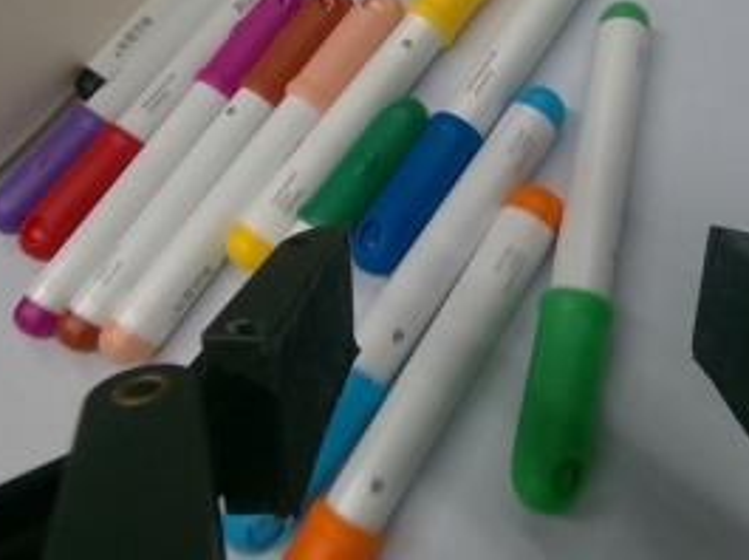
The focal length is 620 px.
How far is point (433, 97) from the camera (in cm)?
18.7
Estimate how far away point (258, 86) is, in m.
0.186
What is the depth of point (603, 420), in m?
0.139
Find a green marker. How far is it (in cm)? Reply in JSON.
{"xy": [561, 411], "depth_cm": 12.8}
